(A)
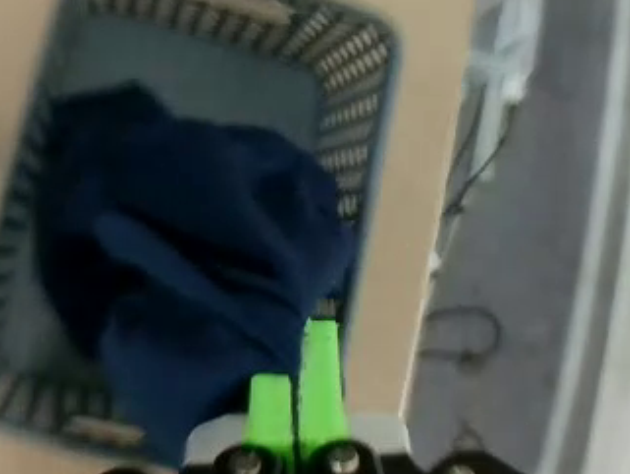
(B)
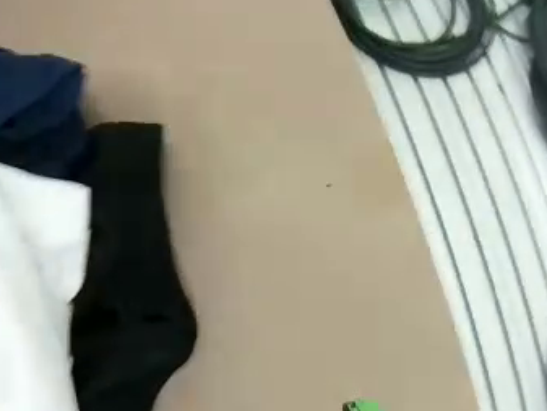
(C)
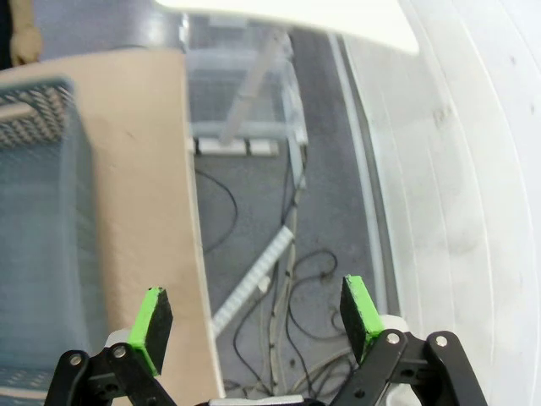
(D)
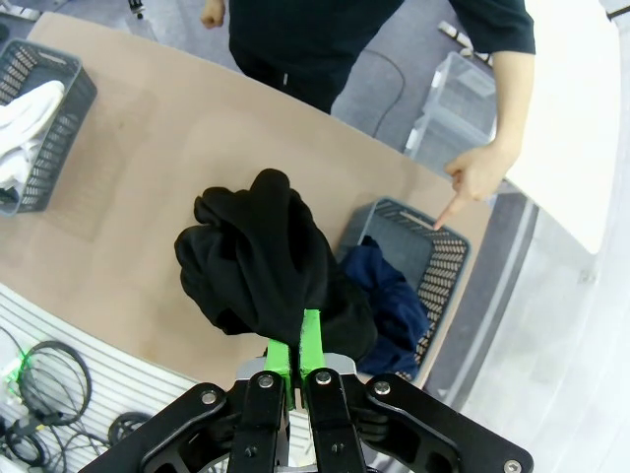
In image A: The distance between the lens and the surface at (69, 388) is 48.8 cm.
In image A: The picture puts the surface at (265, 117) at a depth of 54.5 cm.
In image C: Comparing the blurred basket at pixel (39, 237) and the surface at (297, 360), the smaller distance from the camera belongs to the blurred basket at pixel (39, 237).
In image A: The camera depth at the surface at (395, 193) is 58.6 cm.
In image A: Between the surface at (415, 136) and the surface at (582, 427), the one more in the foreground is the surface at (415, 136).
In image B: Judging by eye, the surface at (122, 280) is 30.7 cm from the camera.
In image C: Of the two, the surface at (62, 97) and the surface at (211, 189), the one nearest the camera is the surface at (62, 97).
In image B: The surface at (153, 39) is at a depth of 41.3 cm.
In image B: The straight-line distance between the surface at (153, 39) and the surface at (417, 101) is 27.6 cm.
